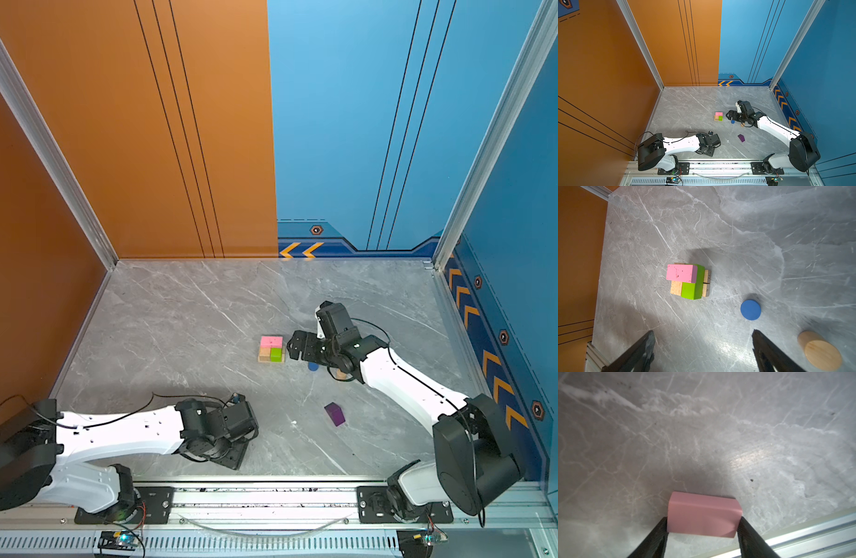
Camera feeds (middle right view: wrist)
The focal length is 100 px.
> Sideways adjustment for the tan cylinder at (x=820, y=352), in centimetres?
Roughly 13 cm to the right for the tan cylinder at (x=820, y=352).
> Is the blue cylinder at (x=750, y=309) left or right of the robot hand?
Looks like right.
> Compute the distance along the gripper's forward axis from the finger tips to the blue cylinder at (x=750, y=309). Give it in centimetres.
Something like 6 cm.
